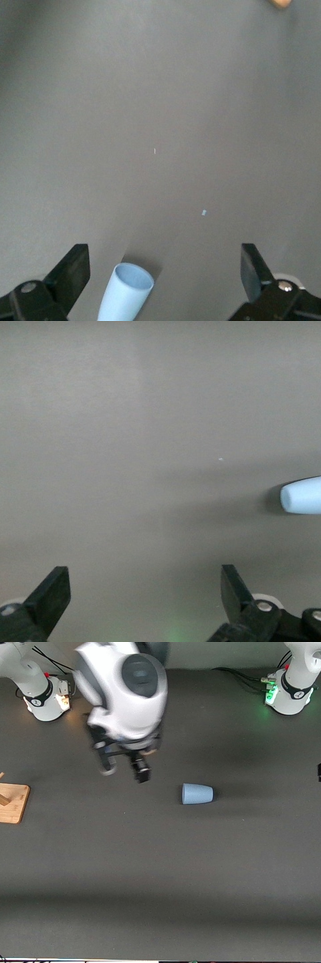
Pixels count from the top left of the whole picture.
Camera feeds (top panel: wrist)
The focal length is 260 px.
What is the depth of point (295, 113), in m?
0.555
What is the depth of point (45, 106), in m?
0.474
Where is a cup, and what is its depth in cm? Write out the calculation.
Location: (124, 293)
Edges: (105, 288), (143, 303)
Size in the image = sqrt((143 - 105)**2 + (303 - 288)**2) = 41 px
Physical size ~ 7.4 cm
Distance from the camera = focal length * physical size / size in the image = 260 * 7.4 / 41 = 46.9 cm
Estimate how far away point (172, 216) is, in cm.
51.7
